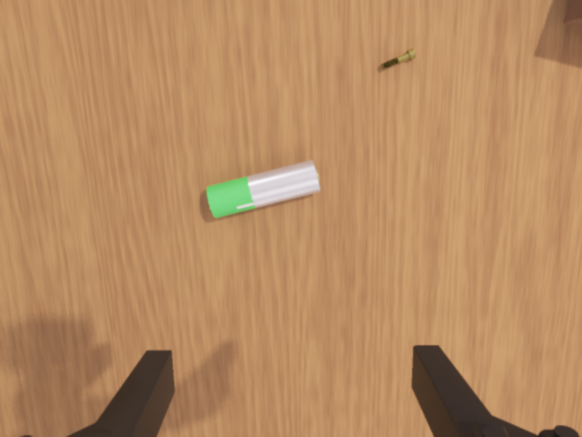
Guess how far the battery at x=263, y=188 is from the lens. In mm, please.
about 291mm
Guess how far the bolt at x=399, y=59 is from the lens. In mm, please.
about 289mm
Guess how far pixel x=297, y=192 is from the lens. In mm, please.
about 294mm
